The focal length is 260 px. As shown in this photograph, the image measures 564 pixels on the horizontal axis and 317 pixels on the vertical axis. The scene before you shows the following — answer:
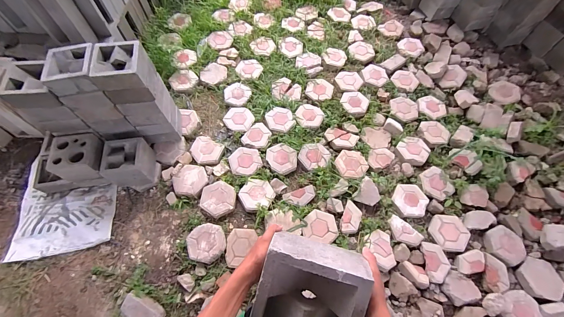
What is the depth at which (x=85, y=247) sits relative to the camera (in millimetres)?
1366

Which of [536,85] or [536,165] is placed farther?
[536,85]

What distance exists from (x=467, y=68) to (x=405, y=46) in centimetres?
46.5

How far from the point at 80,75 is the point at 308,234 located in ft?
4.298

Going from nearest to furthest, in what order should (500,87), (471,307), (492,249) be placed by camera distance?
(471,307) → (492,249) → (500,87)

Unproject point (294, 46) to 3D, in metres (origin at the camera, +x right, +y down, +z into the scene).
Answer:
(0.098, -0.862, 1.974)

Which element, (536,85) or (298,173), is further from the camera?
(536,85)

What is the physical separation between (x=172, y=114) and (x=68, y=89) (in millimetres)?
497

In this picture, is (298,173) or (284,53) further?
(284,53)

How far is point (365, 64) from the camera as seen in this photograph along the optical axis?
194.6cm

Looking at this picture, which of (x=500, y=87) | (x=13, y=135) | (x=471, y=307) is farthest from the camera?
(x=500, y=87)

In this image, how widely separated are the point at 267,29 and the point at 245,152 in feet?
3.458

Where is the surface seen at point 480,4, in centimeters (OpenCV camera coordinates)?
(138.9, -107.7, 178.5)

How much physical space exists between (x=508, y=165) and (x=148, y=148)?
2.172m

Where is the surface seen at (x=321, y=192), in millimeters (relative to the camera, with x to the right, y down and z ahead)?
(239, 205, 1539)

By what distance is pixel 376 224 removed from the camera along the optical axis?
1.479 metres

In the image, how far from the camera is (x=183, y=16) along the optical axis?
2.006 meters

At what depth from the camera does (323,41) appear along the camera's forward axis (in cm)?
200.5

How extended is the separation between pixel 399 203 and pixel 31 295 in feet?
6.510

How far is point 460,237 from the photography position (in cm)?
144.1

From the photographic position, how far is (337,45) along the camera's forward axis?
2.010m

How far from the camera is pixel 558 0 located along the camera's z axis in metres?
1.621

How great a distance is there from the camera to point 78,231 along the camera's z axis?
1408 mm
